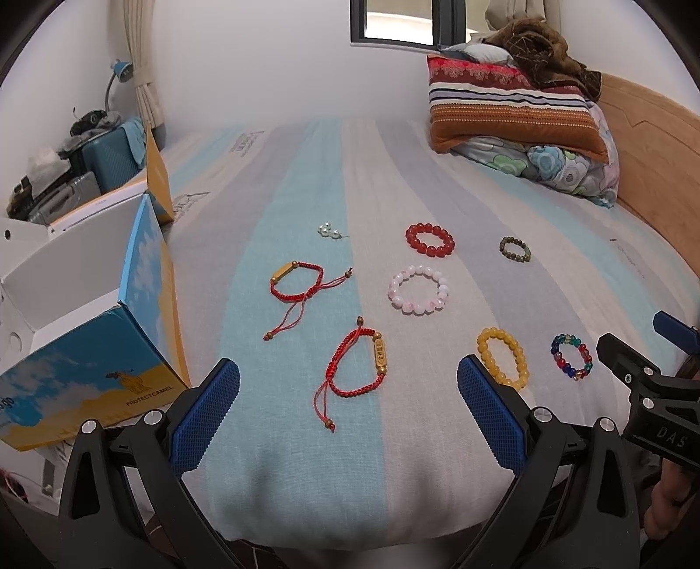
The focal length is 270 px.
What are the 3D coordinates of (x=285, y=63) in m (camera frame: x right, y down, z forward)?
(-0.278, -1.001, 0.865)

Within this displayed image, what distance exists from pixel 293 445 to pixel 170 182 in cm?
82.2

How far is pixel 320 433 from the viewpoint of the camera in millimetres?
182

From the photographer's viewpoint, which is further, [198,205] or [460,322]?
[198,205]

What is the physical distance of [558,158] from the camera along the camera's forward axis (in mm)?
578

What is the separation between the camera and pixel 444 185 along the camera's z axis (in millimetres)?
574

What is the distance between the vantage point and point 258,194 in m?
0.523

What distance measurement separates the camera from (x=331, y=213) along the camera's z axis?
0.439m

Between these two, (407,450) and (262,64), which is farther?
(262,64)

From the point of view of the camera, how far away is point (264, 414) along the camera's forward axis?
0.626ft

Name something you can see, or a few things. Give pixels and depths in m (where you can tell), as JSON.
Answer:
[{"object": "folded quilt", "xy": [525, 118], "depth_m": 0.585}, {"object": "striped bed sheet", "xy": [306, 184], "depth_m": 0.556}, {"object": "lamp", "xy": [118, 75]}, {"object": "red cord bracelet", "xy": [357, 366]}]

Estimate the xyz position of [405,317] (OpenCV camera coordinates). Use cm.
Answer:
(5.8, 3.0, 26.7)

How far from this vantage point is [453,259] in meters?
0.341

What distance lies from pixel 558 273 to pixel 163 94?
1.624 metres

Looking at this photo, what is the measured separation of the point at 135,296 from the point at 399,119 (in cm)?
128.6

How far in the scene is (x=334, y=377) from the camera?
21.9cm

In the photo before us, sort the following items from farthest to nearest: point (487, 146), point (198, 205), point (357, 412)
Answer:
point (487, 146) → point (198, 205) → point (357, 412)

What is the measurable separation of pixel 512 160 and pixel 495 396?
3.099 feet
